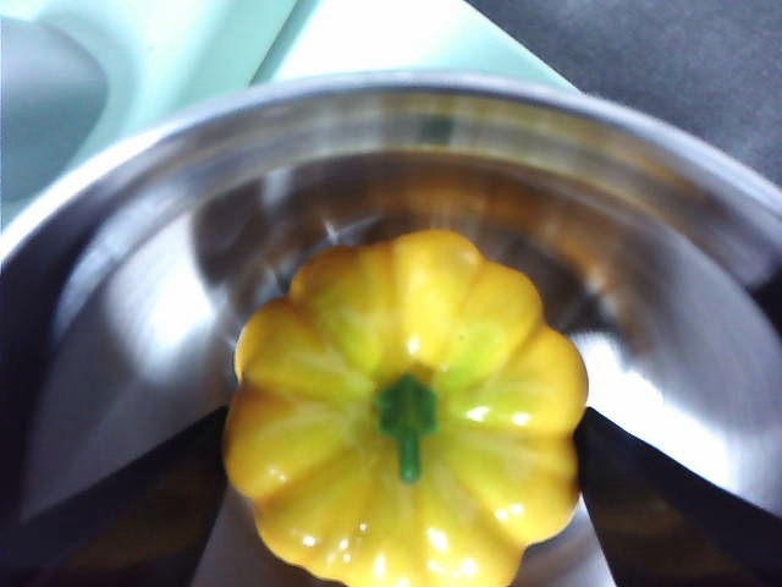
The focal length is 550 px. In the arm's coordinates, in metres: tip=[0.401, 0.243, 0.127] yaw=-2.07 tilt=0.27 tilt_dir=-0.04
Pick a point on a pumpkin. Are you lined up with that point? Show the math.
Pumpkin: at (409, 404)
Going straight down, the gripper lands at: (405, 423)
Gap right in the image: about 0.002 m
Gap up in the image: about 0.010 m
Image right, in the arm's axes = (cos(yaw), sin(yaw)) = (cos(-2.07), sin(-2.07)) = (-0.479, -0.878)
Image up, in the arm's axes = (-sin(yaw), cos(yaw)) = (0.878, -0.479)
Move = gap right * image right + gap up * image up = 0.002 * (-0.479, -0.878) + 0.010 * (0.878, -0.479) = (0.008, -0.007) m
New position = tip + move = (0.401, 0.243) + (0.008, -0.007) = (0.409, 0.236) m
Distance to move = sqrt(0.008^2 + (-0.007)^2) = 0.011 m
Lined up (within 0.02 m)? 0.011 < 0.02, so yes
